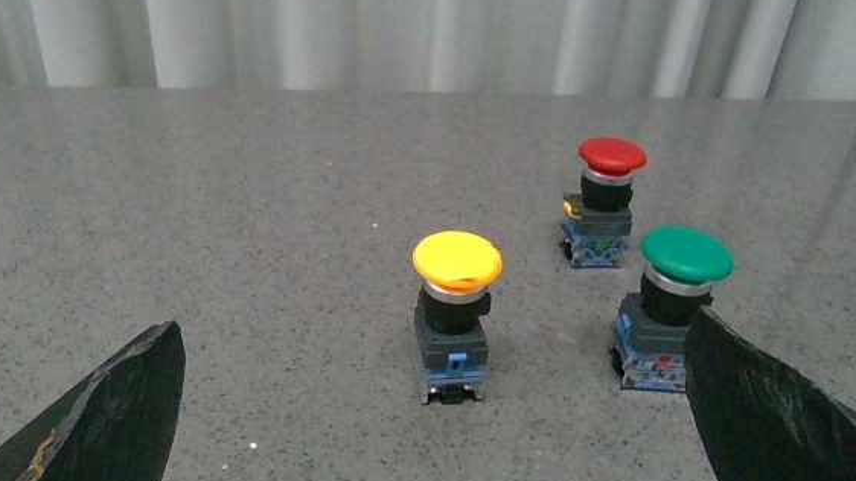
Input: Which side of the fingers is the red button near <603, 192> on, and how far over in centimeters?
Output: right 13.2 cm
Input: how far do I still have to push forward to be even with the yellow button near <456, 283>
I need it in centimeters.
Output: 12.5 cm
Input: Would a move to the left bring the gripper in line with the green button near <672, 291>? (Y/N)
Output: N
Input: Which side would I find the yellow button near <456, 283> on relative to my fingers, left or right?
Output: right
